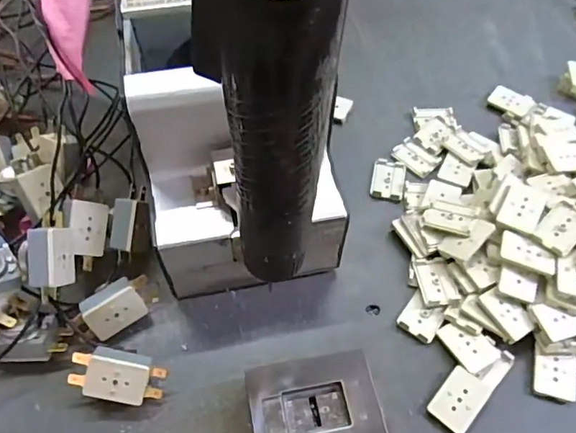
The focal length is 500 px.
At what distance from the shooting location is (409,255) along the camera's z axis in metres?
0.393

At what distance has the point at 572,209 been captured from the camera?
1.179 feet

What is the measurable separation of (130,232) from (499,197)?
278 millimetres

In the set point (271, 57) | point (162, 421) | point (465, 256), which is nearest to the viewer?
point (271, 57)

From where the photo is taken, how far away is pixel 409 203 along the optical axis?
417 millimetres

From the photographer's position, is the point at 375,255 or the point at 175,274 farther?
the point at 375,255

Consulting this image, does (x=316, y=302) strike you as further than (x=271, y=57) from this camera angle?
Yes

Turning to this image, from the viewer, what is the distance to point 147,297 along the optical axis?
0.370m

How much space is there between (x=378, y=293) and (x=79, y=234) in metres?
0.223

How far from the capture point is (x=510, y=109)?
0.473 m

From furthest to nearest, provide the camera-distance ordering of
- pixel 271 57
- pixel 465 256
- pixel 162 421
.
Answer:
pixel 465 256 → pixel 162 421 → pixel 271 57

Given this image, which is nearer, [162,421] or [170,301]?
[162,421]

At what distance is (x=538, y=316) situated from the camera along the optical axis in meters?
0.345

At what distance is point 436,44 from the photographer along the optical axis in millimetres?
535

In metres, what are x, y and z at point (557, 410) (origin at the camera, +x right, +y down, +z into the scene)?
(0.182, 0.131, 0.333)

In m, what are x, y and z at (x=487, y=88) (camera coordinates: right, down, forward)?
(0.196, -0.125, 0.494)

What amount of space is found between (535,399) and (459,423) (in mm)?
61

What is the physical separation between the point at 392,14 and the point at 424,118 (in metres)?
0.160

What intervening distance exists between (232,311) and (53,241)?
0.434ft

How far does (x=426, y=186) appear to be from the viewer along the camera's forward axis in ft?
1.385

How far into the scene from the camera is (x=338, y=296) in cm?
38.0

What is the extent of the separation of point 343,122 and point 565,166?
18.8 centimetres

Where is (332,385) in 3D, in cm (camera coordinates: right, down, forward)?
(2.9, 11.0, 32.1)
